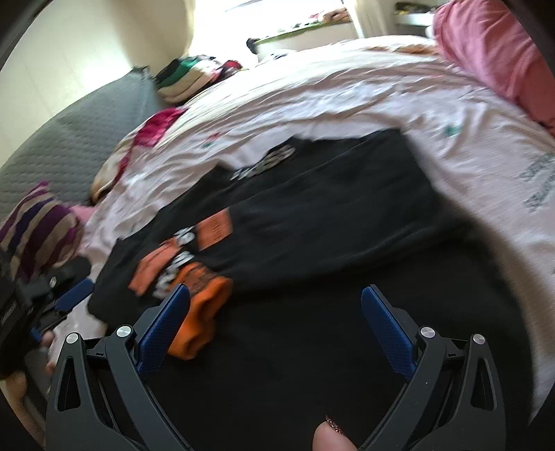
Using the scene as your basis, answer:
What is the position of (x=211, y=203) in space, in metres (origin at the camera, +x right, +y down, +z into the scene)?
(-0.088, -0.033, 0.284)

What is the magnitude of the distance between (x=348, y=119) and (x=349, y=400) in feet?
1.17

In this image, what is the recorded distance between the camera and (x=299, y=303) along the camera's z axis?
0.15m

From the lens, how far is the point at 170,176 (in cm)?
43.0

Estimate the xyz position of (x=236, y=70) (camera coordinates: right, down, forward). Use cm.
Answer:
(-37.1, -148.8, 160.0)

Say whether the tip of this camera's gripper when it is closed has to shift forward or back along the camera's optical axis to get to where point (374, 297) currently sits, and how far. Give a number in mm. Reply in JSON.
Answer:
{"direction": "back", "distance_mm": 35}

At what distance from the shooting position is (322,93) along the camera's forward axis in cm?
41.2

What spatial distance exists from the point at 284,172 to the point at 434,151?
193 mm

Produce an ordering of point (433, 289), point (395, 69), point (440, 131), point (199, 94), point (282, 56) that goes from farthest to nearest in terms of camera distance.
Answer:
point (282, 56) → point (199, 94) → point (395, 69) → point (440, 131) → point (433, 289)

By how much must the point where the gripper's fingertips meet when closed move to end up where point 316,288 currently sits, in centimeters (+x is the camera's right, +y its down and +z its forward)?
(2.9, 0.8, 2.0)

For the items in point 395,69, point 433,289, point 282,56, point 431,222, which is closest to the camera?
point 433,289

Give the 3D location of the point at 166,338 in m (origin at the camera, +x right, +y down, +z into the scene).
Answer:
(-0.051, 0.051, 0.079)

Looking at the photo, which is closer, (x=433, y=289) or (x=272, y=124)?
(x=433, y=289)

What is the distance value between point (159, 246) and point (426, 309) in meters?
0.28

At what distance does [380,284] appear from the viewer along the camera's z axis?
0.13 meters

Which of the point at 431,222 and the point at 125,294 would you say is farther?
the point at 125,294

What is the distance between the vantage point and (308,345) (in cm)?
12.6

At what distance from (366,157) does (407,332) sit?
0.20m

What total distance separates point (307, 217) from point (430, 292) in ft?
0.43

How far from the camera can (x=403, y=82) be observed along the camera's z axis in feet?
1.04

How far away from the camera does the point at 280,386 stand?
4.42 inches

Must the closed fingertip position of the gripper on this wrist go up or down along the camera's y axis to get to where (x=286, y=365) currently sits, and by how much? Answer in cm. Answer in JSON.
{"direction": "down", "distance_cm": 5.7}

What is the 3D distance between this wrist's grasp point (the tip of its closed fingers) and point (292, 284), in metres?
0.03

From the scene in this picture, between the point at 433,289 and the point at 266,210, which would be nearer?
the point at 433,289

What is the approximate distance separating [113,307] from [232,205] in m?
0.21

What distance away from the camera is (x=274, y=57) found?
1.79 metres

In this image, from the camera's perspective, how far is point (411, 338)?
62 mm
